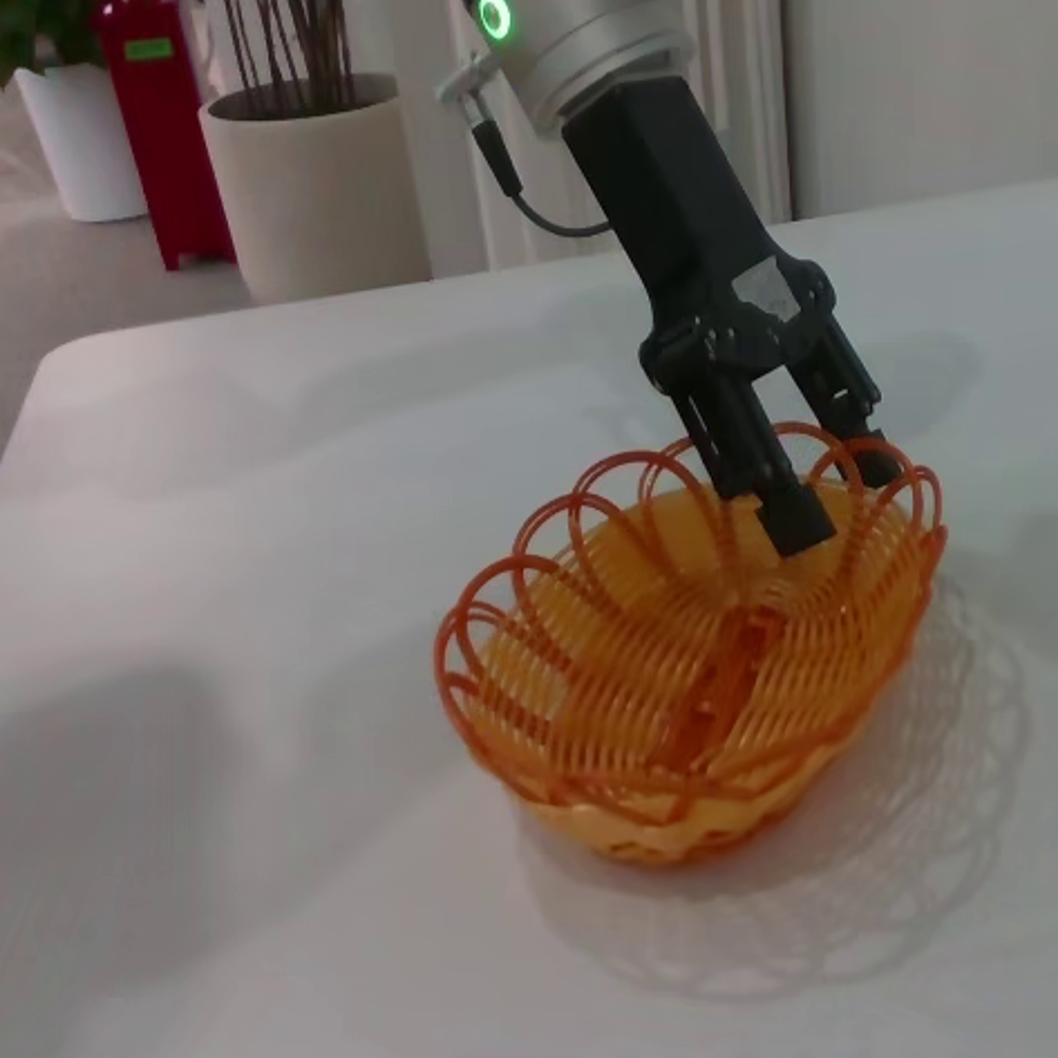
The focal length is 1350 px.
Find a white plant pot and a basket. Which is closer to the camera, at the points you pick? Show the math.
White plant pot: pixel (72, 101), depth ≈ 248.9 cm
Basket: pixel (667, 678), depth ≈ 38.0 cm
Comparison: 38.0 < 248.9
Closer: basket
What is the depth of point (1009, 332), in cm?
61.8
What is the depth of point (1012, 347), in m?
0.603
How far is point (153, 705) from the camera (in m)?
0.419
